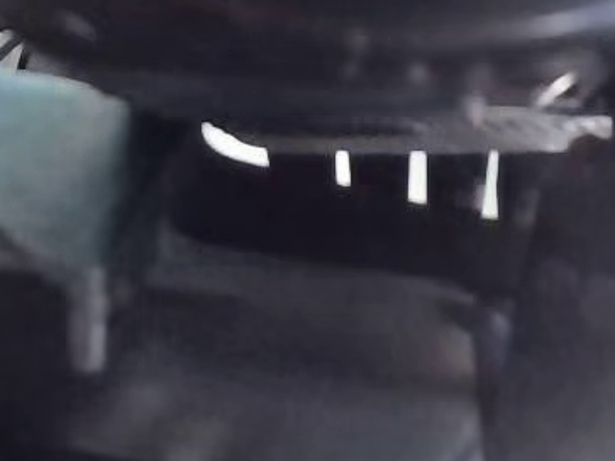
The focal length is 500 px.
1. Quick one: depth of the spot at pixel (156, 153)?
Its depth is about 88 mm.
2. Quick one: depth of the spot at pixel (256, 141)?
Its depth is about 80 mm.
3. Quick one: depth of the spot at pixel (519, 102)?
Its depth is about 59 mm.
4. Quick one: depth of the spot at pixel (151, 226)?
Its depth is about 88 mm.
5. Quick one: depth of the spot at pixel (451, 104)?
Its depth is about 61 mm.
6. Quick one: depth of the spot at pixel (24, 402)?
Its depth is about 97 mm.
